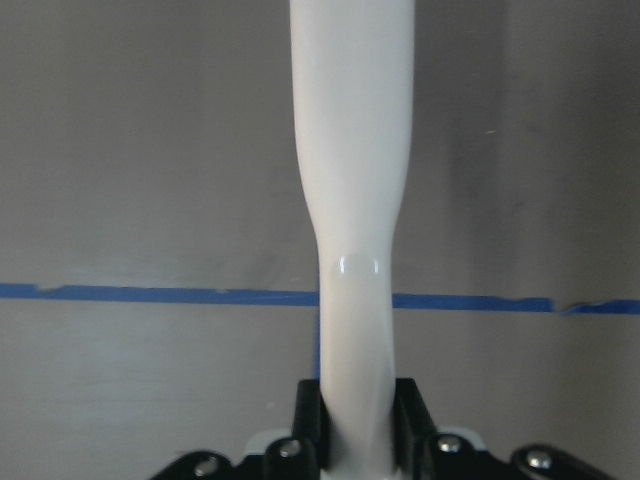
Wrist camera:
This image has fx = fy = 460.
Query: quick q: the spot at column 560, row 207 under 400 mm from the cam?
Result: yes
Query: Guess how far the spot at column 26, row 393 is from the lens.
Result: 309 mm
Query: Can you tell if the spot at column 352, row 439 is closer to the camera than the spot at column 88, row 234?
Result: yes
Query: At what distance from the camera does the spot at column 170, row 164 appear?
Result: 292 mm
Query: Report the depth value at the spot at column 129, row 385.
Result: 309 mm
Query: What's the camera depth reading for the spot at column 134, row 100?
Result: 287 mm
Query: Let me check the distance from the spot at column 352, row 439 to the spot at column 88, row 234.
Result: 228 mm
